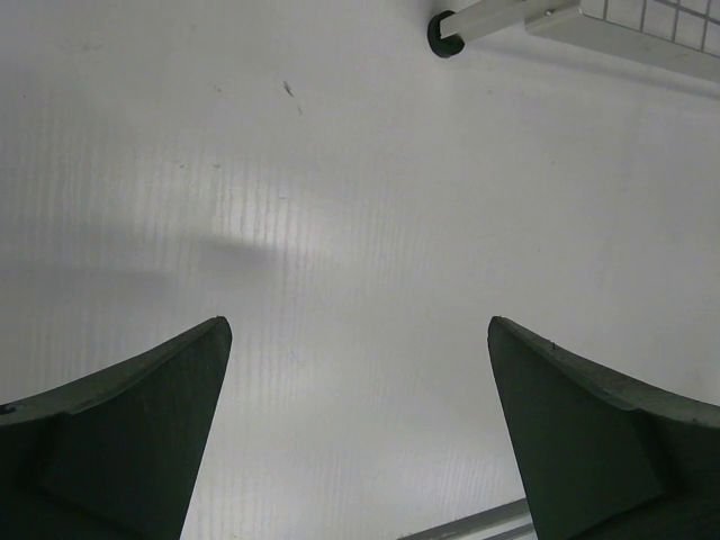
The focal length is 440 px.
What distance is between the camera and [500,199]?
29.4cm

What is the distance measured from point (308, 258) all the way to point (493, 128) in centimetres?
14.8

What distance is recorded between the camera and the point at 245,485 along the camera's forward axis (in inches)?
9.31

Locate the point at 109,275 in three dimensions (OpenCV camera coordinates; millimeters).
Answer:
(-107, -1, 185)

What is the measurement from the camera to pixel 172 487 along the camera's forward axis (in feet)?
0.346

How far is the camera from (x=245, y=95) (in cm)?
20.0

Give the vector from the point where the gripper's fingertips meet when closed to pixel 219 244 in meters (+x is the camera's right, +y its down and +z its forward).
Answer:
(-0.065, -0.032, 0.057)

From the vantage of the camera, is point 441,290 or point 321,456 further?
point 441,290

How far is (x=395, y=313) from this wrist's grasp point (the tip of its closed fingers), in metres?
0.119

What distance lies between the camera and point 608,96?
0.332m

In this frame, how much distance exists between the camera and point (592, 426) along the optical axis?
0.083 metres

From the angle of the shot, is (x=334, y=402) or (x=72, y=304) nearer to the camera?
(x=72, y=304)

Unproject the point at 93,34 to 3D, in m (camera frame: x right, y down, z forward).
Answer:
(-0.103, -0.093, 0.168)

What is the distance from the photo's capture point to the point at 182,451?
111mm

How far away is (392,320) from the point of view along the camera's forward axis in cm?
26.6

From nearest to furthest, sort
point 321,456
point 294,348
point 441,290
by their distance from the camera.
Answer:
point 294,348
point 321,456
point 441,290

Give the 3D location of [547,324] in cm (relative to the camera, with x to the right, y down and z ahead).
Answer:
(14.5, 3.7, 34.5)

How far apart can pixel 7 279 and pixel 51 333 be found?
0.026 meters

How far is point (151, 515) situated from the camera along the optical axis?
9.5cm

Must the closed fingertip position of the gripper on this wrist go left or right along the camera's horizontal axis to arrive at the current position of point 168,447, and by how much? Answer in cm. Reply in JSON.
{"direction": "left", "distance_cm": 4.4}

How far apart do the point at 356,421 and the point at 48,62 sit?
8.91 inches

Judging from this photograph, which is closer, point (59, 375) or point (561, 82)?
point (59, 375)

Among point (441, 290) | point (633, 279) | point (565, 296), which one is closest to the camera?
point (441, 290)

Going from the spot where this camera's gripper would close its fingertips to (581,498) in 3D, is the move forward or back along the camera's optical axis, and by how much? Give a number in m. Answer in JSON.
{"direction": "back", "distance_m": 0.062}

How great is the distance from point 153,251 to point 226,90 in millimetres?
78

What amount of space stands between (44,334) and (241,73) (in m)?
0.138

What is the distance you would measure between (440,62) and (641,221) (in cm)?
25.6
